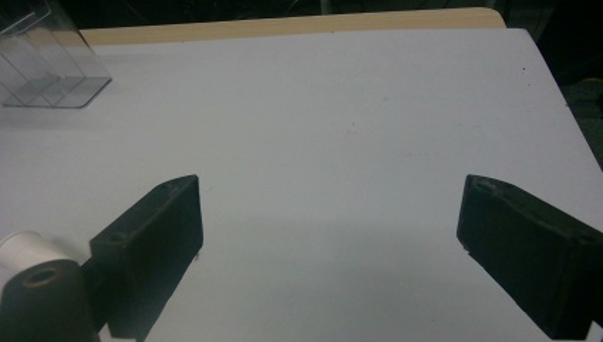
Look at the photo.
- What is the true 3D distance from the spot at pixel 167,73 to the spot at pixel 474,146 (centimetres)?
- The distance is about 33.0 centimetres.
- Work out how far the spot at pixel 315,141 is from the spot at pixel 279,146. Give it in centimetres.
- Roughly 3.0 centimetres in a straight line.
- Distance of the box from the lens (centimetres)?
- I'd say 32.4 centimetres.
